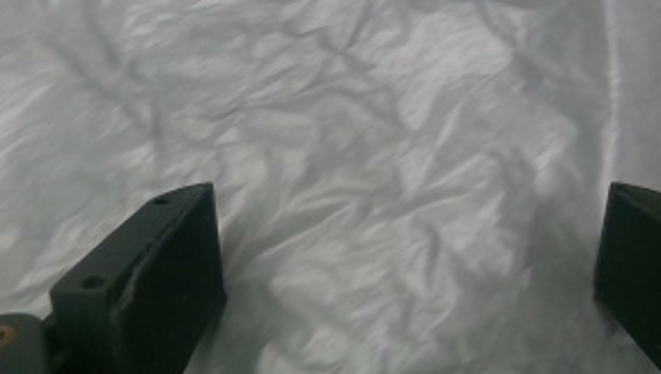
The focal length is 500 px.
Query: What distance is there between the point at (8, 141) and the point at (76, 30), in inches? Reply in plain English.
Result: Somewhere around 1.7 in.
Query: I want to know how far the point at (618, 370) is from the camera. Report lengths in inches. Reply in plain English.
Result: Approximately 3.9 in.
Query: How far is the point at (329, 35) from me, looking through this camera, in inches? Reply in plain English.
Result: I'd estimate 6.2 in.
Query: Looking at this photo, what's the depth of the point at (191, 246), in inches? Reply in plain English.
Result: Somewhere near 3.4 in.
